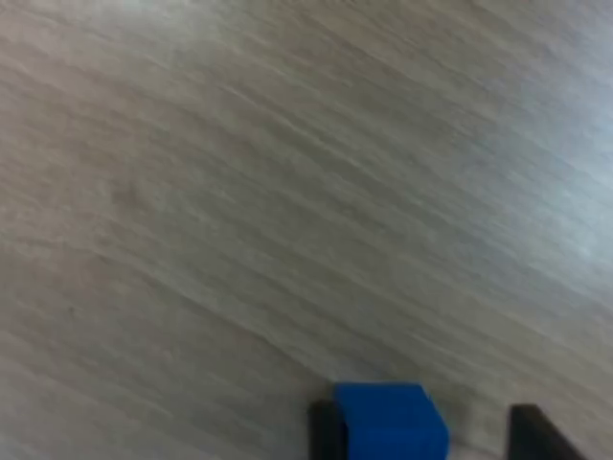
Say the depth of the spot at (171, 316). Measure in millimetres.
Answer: 163 mm
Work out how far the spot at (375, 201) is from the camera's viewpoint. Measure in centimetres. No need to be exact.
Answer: 16 cm
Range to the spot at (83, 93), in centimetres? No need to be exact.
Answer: 15 cm
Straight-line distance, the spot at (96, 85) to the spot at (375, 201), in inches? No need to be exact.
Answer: 3 in
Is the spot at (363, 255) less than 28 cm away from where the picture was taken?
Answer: Yep
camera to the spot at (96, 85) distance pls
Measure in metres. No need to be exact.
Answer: 0.15 m
